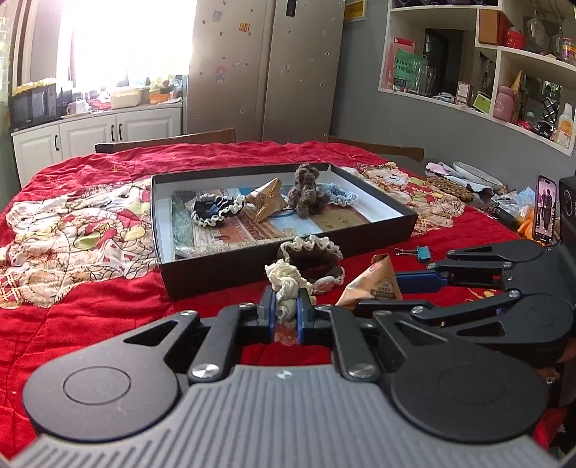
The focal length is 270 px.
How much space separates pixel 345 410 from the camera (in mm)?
46

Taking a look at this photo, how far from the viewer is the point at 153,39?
1536mm

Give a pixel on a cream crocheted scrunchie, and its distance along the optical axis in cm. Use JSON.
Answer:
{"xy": [284, 281], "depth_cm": 14.5}

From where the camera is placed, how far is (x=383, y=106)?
129.6 cm

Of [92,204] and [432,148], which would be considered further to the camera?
[432,148]

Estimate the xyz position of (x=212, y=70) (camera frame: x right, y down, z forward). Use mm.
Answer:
(-386, -845, 1218)

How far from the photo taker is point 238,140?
1473mm

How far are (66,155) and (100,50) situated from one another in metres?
0.925

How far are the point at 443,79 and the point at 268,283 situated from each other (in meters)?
3.249

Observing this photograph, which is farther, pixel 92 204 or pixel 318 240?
pixel 92 204

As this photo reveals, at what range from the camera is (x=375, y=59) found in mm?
1264

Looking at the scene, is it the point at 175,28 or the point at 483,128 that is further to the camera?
the point at 175,28

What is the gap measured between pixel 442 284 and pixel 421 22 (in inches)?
64.98

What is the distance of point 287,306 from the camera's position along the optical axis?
0.455ft

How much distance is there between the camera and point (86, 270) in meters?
0.222

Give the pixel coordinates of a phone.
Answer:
(545,209)

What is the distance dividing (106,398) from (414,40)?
1799mm

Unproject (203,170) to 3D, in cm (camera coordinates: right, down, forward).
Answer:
(-12.4, -8.9, 39.0)

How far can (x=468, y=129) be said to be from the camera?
0.863 meters
